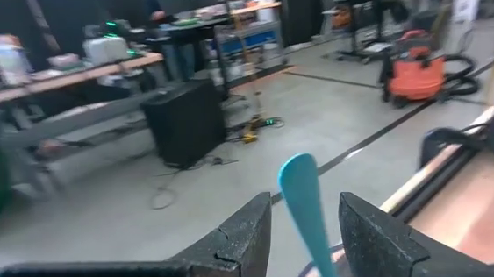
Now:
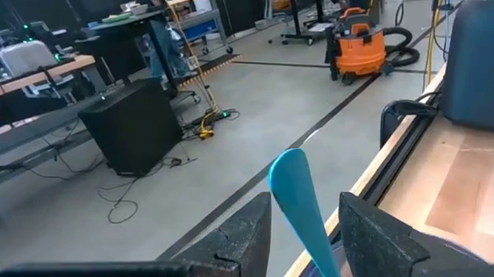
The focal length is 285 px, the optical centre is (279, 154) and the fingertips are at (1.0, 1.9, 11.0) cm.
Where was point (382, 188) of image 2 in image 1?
[410, 212]
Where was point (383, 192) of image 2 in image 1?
[412, 216]
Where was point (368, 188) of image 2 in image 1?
[397, 210]
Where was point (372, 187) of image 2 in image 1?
[401, 209]
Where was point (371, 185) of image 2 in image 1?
[400, 207]
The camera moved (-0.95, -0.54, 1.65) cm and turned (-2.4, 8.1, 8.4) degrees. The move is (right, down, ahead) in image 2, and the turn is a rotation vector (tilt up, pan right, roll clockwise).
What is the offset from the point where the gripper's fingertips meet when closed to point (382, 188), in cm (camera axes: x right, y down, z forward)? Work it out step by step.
Same point in image 1: (410, 212)
Lens distortion: small, but the parallax is too slight for a reliable depth
Depth by eye ≈ 34.2 cm
Right of the camera = (x − centre x) × depth / focal length = (382 − 279) × 34.2 / 285 = 12.4 cm
Down from the camera = (y − centre y) × depth / focal length = (188 − 154) × 34.2 / 285 = 4.1 cm
Offset = (right, down, depth) − fingertips = (12.4, 4.1, 34.2) − (1.0, 1.9, 11.0) = (11.4, 2.2, 23.2) cm
If I closed now, would that point be between the fingertips? no
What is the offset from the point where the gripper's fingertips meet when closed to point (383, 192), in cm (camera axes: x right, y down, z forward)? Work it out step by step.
Same point in image 1: (412, 216)
Lens distortion: small
Without the rotation = (412, 216) rotated by (2.4, -8.1, -8.4) degrees = (371, 185)
Parallax in x = 371 − 383 = -12 px
Pixels from centre = 371 − 279 = 92 px
Depth = (focal length × move right − pixels from centre × move ahead) / parallax = (285 × (-0.95) − 92 × 1.65) / (-12) = (-270.75 − 151.8) / (-12) = -422.55 / (-12) = 35.2 cm
Right of the camera = (x − centre x) × depth / focal length = (383 − 279) × 35.2 / 285 = 12.8 cm
Down from the camera = (y − centre y) × depth / focal length = (192 − 154) × 35.2 / 285 = 4.7 cm
Offset = (right, down, depth) − fingertips = (12.8, 4.7, 35.2) − (1.0, 1.9, 11.0) = (11.8, 2.8, 24.2) cm
If I closed now, would that point be between the fingertips? no
